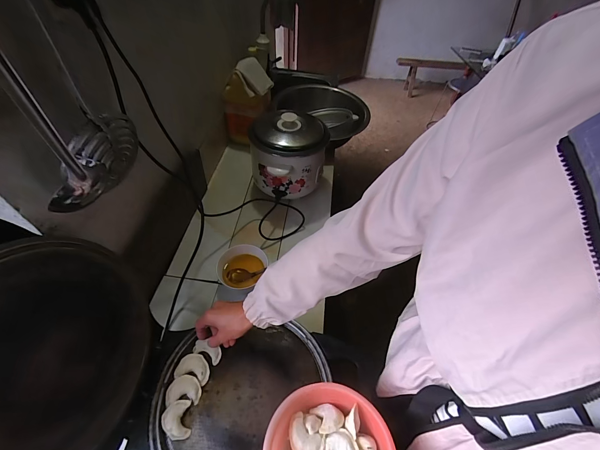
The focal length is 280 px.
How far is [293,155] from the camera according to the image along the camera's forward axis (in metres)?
0.778

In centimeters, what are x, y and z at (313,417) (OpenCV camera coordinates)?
(2.2, 31.1, 46.1)

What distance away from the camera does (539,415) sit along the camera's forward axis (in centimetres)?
20.9

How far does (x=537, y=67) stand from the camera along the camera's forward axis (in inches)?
7.18

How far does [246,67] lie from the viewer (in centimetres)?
109.4

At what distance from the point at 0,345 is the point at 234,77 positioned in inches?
36.21

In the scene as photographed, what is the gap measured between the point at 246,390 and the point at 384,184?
1.537 ft

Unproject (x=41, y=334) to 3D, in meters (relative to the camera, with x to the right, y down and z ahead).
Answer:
(-0.339, 0.143, 0.366)

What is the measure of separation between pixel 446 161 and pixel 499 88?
2.45 inches

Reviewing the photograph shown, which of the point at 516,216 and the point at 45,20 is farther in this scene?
the point at 45,20

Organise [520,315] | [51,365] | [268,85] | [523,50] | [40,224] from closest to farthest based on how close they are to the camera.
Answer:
1. [523,50]
2. [520,315]
3. [51,365]
4. [40,224]
5. [268,85]

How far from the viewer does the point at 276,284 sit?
456mm

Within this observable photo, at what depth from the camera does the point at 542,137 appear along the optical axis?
0.619ft

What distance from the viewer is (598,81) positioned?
0.539 ft

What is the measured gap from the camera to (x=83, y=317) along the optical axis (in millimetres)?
419

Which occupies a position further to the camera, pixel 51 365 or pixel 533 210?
pixel 51 365

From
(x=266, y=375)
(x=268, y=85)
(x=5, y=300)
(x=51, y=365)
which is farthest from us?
(x=268, y=85)

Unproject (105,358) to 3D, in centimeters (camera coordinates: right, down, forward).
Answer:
(-31.0, 21.3, 44.7)

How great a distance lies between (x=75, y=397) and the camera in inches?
15.43

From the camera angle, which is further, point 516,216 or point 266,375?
point 266,375

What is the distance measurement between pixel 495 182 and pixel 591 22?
10.4cm

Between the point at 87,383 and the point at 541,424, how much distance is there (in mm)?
535

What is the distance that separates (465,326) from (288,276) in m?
0.255
